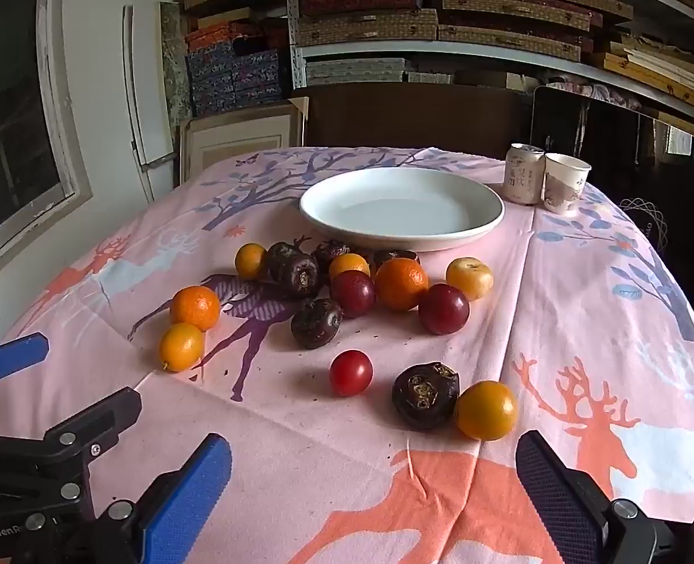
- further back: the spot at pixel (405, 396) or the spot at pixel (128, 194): spot at pixel (128, 194)
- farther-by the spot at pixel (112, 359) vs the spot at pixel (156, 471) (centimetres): 10.0
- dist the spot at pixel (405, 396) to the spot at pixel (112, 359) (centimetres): 27.0
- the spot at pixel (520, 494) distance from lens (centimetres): 15.2
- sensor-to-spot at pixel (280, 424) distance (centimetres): 20.9
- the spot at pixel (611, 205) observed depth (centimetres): 50.0
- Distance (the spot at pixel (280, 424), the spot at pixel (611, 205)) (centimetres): 64.1
